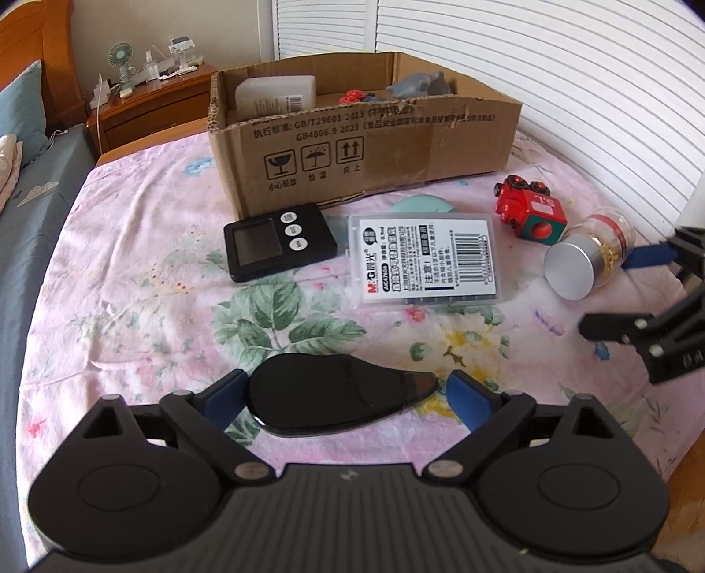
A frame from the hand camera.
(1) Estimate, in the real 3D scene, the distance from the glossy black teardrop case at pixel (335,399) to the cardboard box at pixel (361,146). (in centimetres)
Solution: 16.6 cm.
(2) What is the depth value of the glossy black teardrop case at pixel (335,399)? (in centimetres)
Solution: 13.6 cm.
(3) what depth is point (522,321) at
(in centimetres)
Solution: 17.8 cm.
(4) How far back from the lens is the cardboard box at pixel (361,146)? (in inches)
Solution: 8.3 in.
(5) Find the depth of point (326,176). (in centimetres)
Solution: 21.9 cm.
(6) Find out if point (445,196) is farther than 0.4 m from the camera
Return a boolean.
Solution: False
